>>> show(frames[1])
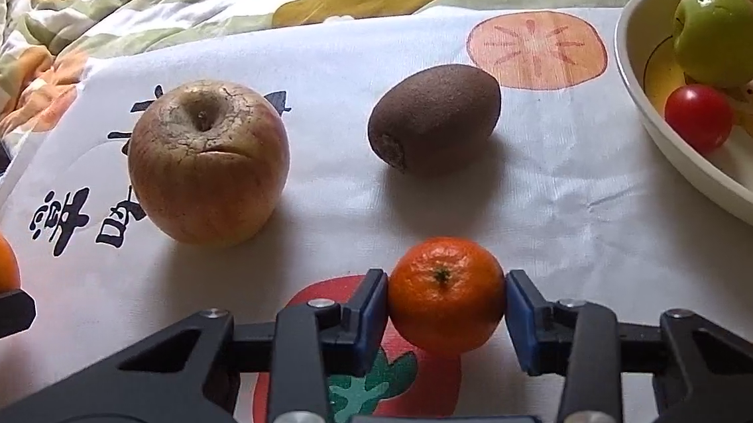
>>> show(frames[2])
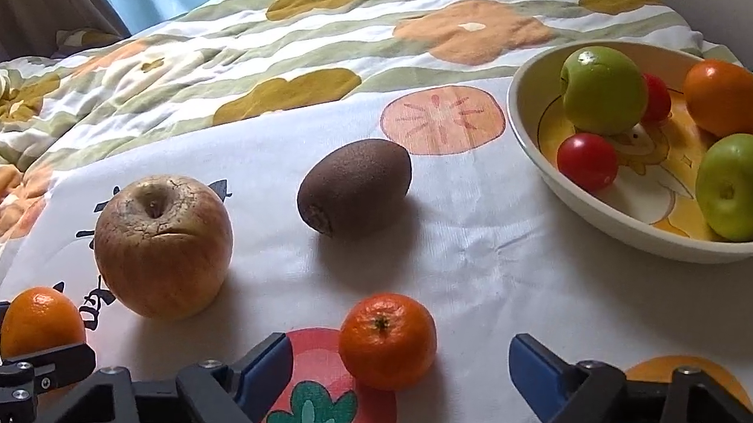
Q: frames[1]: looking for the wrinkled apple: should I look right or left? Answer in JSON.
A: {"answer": "left"}
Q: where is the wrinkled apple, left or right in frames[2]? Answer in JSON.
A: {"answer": "left"}
